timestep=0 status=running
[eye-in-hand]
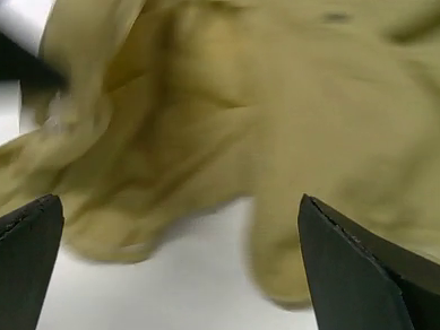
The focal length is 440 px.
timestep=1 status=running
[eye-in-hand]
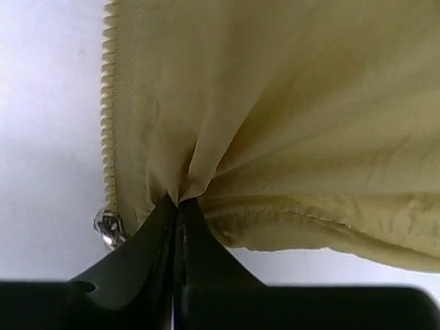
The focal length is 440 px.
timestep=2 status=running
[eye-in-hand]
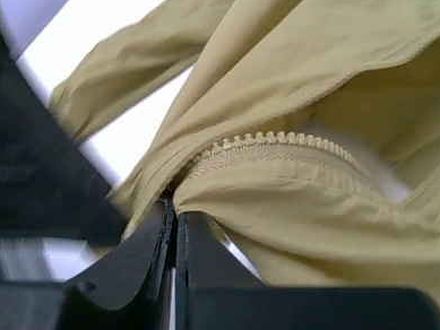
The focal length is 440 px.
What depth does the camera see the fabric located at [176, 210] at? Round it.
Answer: ~13 cm
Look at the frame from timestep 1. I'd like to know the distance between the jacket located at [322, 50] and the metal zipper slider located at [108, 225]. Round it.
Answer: ~9 cm
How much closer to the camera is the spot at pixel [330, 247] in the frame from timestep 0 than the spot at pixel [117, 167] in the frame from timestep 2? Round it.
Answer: 31 cm
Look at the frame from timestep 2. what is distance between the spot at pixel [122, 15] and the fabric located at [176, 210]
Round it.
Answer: ~49 cm
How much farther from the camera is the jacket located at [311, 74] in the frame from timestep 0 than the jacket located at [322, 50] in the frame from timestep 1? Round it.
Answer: 24 cm
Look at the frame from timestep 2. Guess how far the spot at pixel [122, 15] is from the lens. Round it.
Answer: ~56 cm
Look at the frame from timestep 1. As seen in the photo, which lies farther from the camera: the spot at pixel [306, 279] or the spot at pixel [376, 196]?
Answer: the spot at pixel [306, 279]
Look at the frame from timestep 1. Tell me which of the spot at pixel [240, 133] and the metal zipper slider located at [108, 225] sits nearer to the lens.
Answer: the spot at pixel [240, 133]
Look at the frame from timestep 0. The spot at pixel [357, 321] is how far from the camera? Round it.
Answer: ~10 cm
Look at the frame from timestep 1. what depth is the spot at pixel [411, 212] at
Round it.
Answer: ~14 cm
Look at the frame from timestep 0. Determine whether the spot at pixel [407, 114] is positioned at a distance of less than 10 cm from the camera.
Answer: no
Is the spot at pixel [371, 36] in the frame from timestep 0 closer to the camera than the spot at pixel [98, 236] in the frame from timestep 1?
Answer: no
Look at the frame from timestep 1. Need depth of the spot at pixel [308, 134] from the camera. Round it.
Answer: ~13 cm
